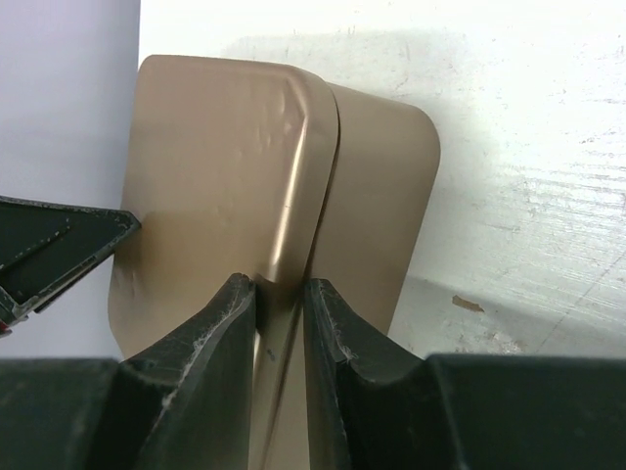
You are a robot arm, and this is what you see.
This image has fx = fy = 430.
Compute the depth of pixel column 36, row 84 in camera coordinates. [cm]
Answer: 42.0 cm.
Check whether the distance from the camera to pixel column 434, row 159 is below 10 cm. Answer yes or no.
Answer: No.
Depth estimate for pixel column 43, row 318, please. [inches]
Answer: 18.5 in.
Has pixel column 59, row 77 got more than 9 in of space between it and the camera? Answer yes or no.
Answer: Yes.
